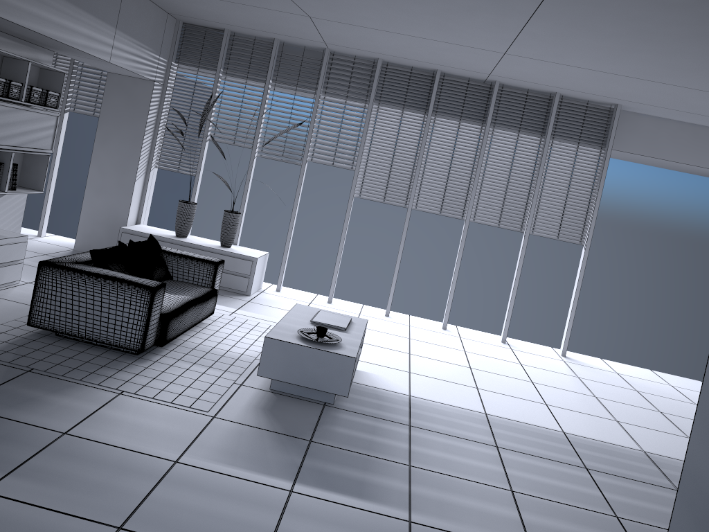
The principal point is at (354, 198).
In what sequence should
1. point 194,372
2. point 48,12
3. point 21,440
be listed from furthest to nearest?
point 48,12 → point 194,372 → point 21,440

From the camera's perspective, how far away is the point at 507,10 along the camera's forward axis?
4.59 metres

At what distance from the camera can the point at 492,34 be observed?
5.35 metres

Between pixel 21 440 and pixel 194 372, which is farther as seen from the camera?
pixel 194 372

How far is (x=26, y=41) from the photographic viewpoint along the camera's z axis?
586 centimetres

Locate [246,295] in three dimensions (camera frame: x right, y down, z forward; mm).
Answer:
(-1237, 1118, 7011)

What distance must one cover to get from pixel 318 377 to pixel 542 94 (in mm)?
4774

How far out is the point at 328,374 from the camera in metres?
4.18

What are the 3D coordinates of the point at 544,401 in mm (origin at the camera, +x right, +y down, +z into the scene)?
(1672, 1788, 5370)

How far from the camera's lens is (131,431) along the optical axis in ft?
10.9

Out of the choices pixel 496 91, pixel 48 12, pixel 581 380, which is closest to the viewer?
pixel 48 12

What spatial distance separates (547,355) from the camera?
23.4 feet

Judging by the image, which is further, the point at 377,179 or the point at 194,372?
the point at 377,179

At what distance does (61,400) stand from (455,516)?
7.48 ft

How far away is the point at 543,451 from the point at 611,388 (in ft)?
7.93

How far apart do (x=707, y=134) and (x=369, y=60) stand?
13.8 feet

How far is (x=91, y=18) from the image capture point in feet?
19.0

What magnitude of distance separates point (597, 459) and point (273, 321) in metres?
3.18

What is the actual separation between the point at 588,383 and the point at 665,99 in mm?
3076

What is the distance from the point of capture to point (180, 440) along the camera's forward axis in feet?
10.9

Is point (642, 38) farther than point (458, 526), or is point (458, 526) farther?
point (642, 38)

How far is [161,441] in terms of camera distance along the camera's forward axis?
129 inches

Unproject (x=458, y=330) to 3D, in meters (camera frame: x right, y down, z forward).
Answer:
(1.28, 1.63, 7.52)
